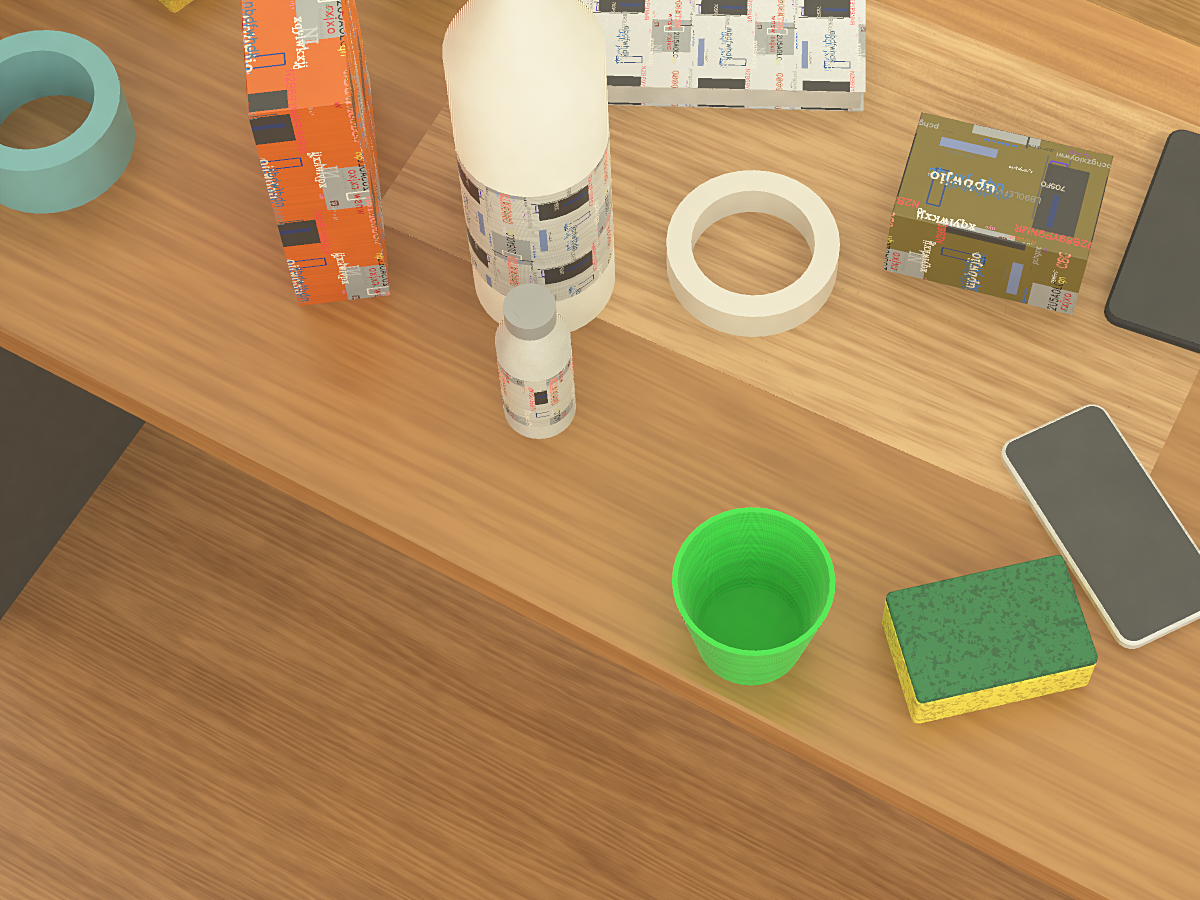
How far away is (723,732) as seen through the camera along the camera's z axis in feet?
6.99

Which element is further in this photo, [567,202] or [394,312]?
[394,312]

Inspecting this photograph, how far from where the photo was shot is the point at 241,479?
2.26m

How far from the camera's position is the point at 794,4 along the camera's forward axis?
1.58 m

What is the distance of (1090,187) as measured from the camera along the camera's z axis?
1.45 metres

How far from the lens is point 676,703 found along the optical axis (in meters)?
2.15

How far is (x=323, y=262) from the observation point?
1.47 meters

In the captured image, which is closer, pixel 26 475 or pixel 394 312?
pixel 394 312

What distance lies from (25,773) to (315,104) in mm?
996

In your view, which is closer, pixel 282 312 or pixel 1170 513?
pixel 1170 513

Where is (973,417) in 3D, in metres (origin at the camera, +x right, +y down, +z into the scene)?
(0.224, -0.020, 1.458)

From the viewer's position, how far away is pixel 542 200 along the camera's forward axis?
1.36 m

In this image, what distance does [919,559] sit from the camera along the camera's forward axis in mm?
1416

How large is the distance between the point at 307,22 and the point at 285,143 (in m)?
0.07

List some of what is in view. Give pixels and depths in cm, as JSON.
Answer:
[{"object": "box", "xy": [996, 212], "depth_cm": 144.8}]

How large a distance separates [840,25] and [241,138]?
394mm

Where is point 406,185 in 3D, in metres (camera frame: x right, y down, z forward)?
(-0.123, -0.168, 1.546)

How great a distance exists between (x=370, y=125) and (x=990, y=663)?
511 millimetres
